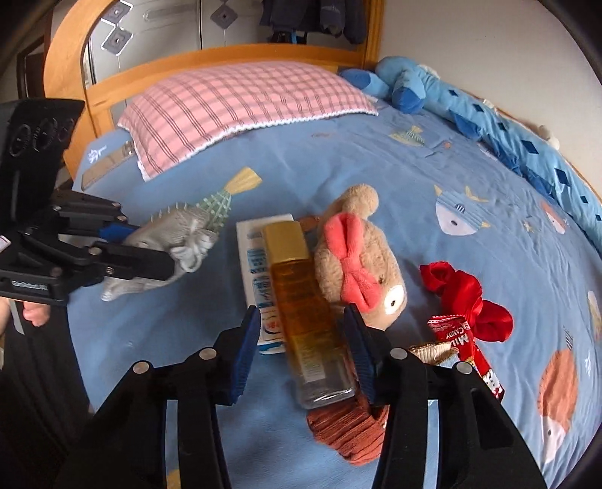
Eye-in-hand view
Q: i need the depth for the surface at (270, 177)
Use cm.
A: Looking through the camera, the surface at (270, 177) is about 30.0 centimeters away.
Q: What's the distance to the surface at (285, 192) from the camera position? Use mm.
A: In this image, the depth of the surface at (285, 192) is roughly 286 millimeters.
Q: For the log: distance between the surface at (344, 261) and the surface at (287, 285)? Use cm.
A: From the surface at (344, 261) to the surface at (287, 285) it is 3.8 centimeters.
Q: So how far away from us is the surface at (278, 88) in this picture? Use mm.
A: The estimated depth of the surface at (278, 88) from the camera is 425 millimeters.
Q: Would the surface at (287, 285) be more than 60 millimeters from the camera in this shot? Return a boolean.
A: True
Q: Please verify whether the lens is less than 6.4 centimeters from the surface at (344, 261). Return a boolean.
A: False
